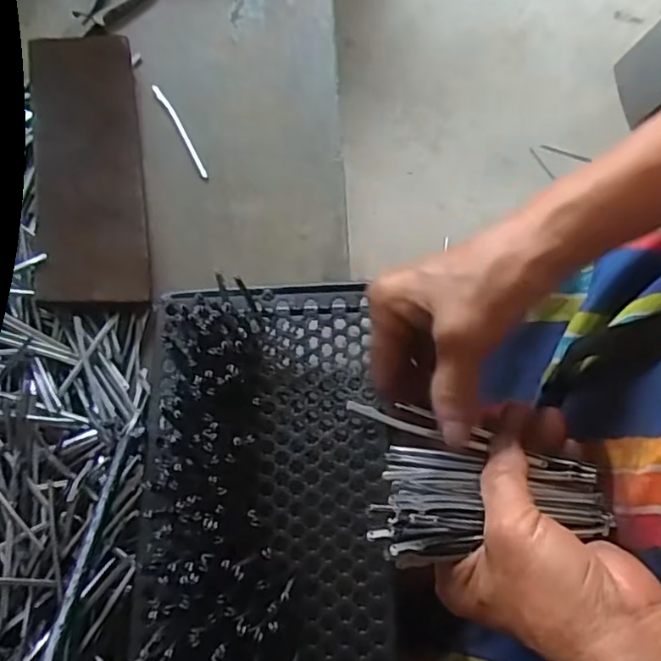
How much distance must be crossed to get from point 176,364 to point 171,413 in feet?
0.10

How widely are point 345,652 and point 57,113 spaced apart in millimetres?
468

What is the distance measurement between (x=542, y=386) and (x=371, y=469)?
0.13 m

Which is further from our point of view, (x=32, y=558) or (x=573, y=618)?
(x=32, y=558)

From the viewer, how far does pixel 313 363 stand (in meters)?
0.39

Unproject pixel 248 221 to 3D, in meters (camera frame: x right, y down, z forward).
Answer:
(-0.067, -0.089, 0.519)

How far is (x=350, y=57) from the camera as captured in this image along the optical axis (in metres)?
1.17

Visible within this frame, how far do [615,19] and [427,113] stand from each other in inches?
16.06

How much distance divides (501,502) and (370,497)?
9.1cm

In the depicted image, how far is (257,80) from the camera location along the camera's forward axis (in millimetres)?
570

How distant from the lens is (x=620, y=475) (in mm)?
308

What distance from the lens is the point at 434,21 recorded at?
1215mm

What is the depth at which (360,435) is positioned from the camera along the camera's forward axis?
37.1 cm

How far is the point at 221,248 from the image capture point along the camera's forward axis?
0.52 meters

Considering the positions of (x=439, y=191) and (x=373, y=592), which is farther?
(x=439, y=191)

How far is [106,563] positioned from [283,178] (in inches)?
12.59

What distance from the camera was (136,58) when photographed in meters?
0.57

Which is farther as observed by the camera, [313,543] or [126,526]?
[126,526]

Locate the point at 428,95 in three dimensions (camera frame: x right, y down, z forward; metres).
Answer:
(0.180, -0.434, 1.164)

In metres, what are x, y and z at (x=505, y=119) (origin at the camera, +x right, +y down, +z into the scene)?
(0.320, -0.385, 1.154)

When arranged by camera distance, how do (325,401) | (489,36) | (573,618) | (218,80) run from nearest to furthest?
(573,618)
(325,401)
(218,80)
(489,36)

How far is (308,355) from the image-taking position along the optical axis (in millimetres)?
391

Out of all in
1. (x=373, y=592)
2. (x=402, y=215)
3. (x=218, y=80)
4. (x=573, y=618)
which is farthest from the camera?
(x=402, y=215)
